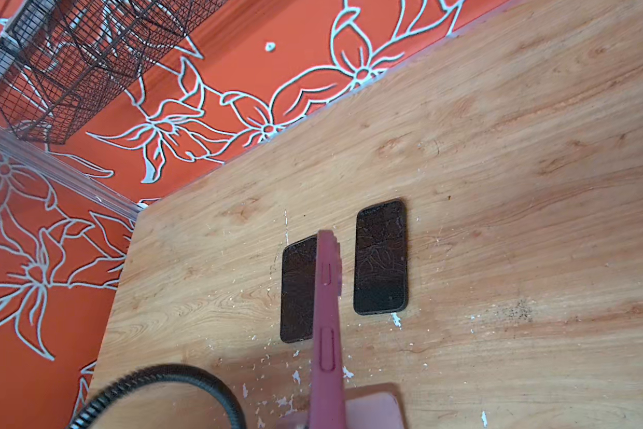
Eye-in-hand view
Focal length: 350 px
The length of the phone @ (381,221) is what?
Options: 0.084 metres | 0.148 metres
0.148 metres
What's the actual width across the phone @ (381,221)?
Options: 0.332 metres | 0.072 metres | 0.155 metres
0.072 metres
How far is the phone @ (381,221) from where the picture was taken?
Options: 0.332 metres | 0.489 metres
0.489 metres
